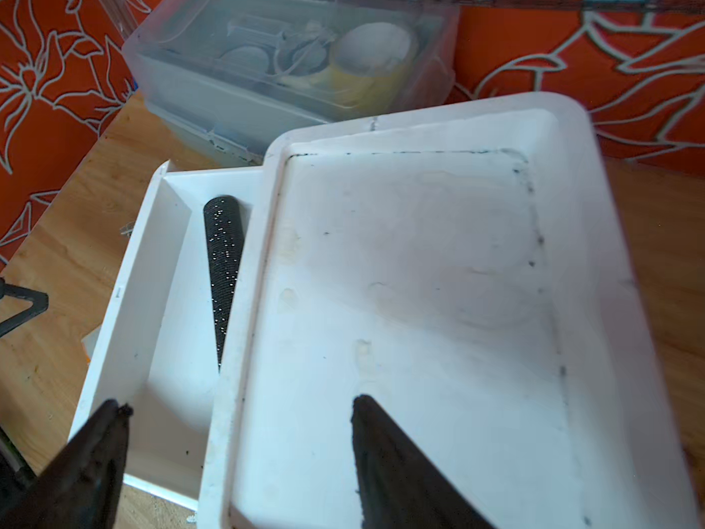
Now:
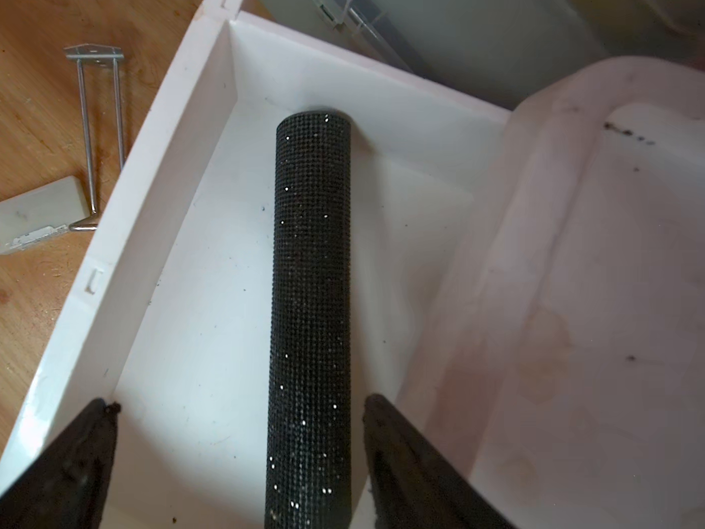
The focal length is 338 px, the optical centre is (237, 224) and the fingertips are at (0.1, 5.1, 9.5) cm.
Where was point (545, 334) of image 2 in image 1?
[287, 237]
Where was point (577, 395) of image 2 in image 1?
[307, 256]
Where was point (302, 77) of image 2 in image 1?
[210, 187]
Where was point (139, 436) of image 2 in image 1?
[162, 404]
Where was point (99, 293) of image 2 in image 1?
[121, 297]
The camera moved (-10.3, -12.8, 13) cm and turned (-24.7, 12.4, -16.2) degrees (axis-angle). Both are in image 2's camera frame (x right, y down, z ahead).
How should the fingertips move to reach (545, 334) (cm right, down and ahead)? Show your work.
In image 1: (287, 237)
Lens distortion: small
Without the rotation = (287, 237) rotated by (24.7, -12.4, 16.2) degrees = (230, 90)
Disparity in x = 230 - 545 = -315 px
Pixels from centre = 230 - 237 = -7 px
Depth = (focal length * move right - pixels from centre * move ahead) / disparity = (338 * (-10.3) - (-7) * 13) / (-315) = (-3481.4 - (-91)) / (-315) = -3390.4 / (-315) = 10.8 cm
Right of the camera: about 9.9 cm
Down from the camera: about 3.3 cm
Offset = (right, down, depth) - fingertips = (9.9, 3.3, 10.8) - (0.1, 5.1, 9.5) = (9.8, -1.8, 1.3) cm
Would closing now pinch that exact spot? no
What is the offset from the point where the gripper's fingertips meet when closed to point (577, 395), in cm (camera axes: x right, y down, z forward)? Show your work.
In image 1: (307, 256)
Lens distortion: small
Without the rotation = (307, 256) rotated by (24.7, -12.4, 16.2) degrees = (243, 117)
Disparity in x = 243 - 577 = -334 px
Pixels from centre = 243 - 237 = 6 px
Depth = (focal length * move right - pixels from centre * move ahead) / disparity = (338 * (-10.3) - 6 * 13) / (-334) = (-3481.4 - 78) / (-334) = -3559.4 / (-334) = 10.7 cm
Right of the camera: about 10.8 cm
Down from the camera: about 5.1 cm
Offset = (right, down, depth) - fingertips = (10.8, 5.1, 10.7) - (0.1, 5.1, 9.5) = (10.7, 0.0, 1.2) cm
Would closing now pinch that exact spot? no
